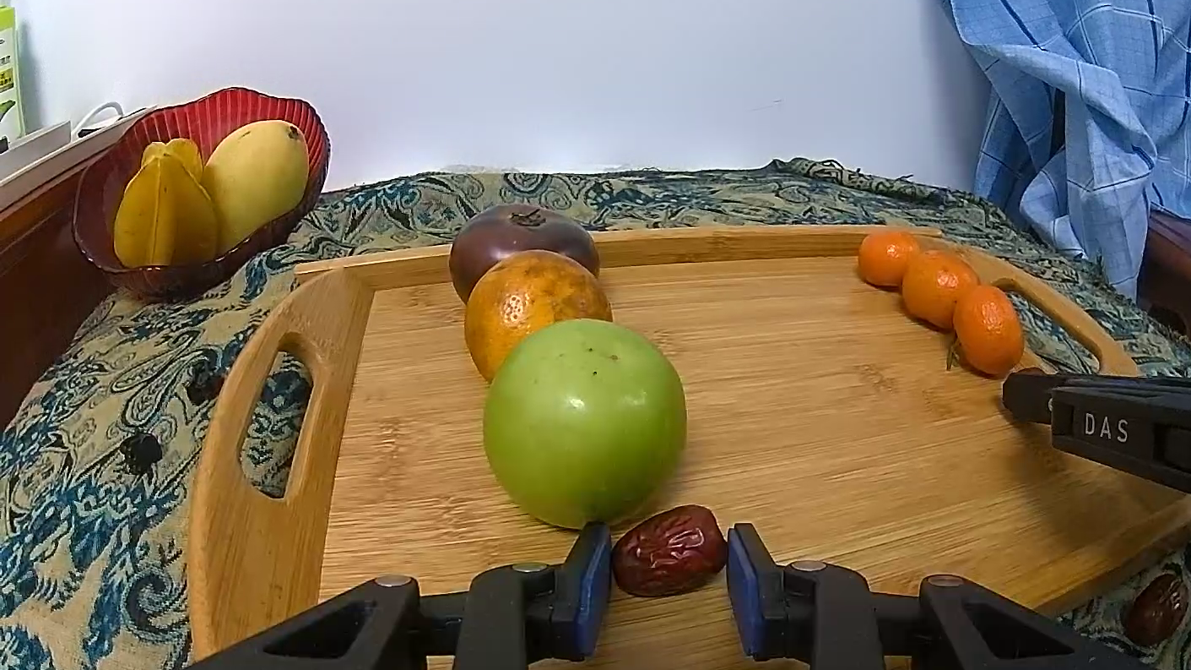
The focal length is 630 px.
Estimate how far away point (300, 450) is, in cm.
19.0
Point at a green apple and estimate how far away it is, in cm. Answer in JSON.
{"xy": [584, 422], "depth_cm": 15.9}
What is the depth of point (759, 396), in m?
0.246
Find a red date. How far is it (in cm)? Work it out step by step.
Location: (670, 564)
Edge pixels: (654, 515), (682, 594)
Size in pixels = √((682 - 654)² + (594 - 515)²) = 84 px
Physical size ≈ 2.3 cm
Depth = focal length · physical size / size in pixels = 630 · 2.3 / 84 = 17.2 cm
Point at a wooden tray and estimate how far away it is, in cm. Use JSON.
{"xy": [844, 446], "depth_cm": 22.6}
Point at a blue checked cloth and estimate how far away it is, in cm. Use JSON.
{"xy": [1114, 66], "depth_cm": 49.1}
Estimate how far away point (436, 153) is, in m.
0.595
